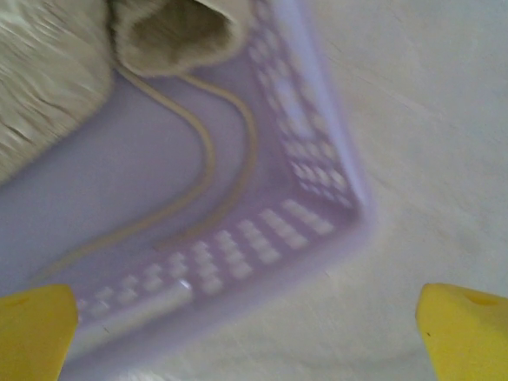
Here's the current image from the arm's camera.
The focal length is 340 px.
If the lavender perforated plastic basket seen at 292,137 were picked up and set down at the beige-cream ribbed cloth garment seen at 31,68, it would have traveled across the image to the left.
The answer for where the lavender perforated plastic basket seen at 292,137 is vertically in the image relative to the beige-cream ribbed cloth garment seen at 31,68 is down.
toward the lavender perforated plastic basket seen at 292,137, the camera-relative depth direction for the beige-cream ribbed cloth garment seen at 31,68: farther
